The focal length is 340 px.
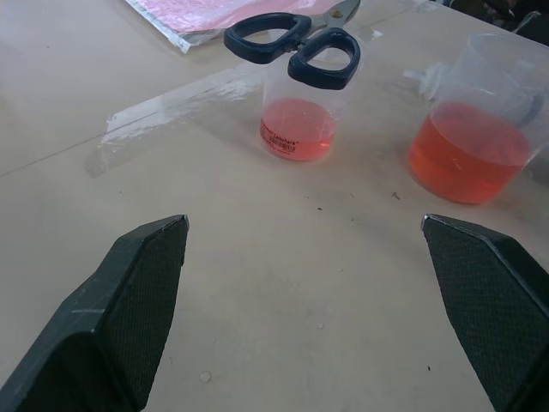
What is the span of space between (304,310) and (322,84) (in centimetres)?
12.3

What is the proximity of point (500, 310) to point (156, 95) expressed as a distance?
1.005ft

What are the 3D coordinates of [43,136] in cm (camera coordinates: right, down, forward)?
(-17.0, -5.1, 24.4)

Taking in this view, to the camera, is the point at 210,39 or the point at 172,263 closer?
the point at 172,263

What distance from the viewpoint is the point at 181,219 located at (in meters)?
0.097

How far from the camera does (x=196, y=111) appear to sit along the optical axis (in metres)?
0.298

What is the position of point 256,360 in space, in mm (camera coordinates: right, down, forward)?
(-10, 75, 164)

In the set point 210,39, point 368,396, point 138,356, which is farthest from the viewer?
point 210,39

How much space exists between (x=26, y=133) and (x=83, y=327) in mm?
252

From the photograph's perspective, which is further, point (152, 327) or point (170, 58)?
point (170, 58)

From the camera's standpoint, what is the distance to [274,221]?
22.8 centimetres

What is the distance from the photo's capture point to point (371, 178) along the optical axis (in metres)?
0.277

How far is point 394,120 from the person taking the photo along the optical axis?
337 mm

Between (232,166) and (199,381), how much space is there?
0.152 m

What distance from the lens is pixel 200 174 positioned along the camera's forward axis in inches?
9.69

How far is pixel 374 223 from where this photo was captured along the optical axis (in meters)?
0.242

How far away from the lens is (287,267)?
0.204 meters

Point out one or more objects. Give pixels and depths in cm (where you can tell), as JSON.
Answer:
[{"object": "small cup", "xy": [298, 126], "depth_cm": 26.0}, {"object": "beaker", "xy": [472, 146]}]
